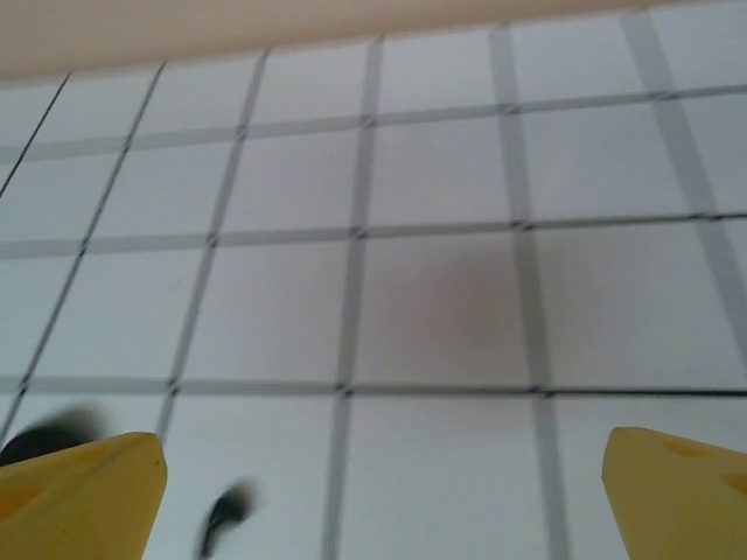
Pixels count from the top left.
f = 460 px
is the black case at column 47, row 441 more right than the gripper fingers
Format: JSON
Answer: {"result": false}
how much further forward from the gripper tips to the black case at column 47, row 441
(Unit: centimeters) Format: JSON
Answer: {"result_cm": 11.0}
